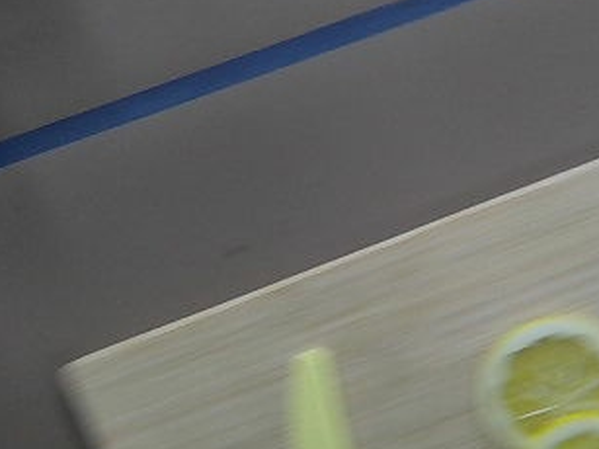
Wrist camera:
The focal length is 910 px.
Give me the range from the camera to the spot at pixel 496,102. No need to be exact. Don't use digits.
Thirty-seven centimetres

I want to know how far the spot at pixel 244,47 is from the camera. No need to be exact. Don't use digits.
Thirty-seven centimetres

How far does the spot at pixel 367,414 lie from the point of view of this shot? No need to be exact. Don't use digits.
Thirty-five centimetres

